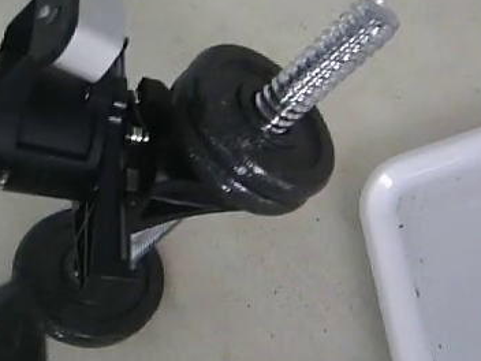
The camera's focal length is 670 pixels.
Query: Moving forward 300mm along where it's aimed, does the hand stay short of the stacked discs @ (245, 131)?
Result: Nope.
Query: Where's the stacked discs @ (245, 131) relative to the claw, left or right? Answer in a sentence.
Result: To line up with the stacked discs @ (245, 131), the gripper must shift left.
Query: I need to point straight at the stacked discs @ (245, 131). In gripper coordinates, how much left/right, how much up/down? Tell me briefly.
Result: The gripper should go 30mm left and 24mm down.
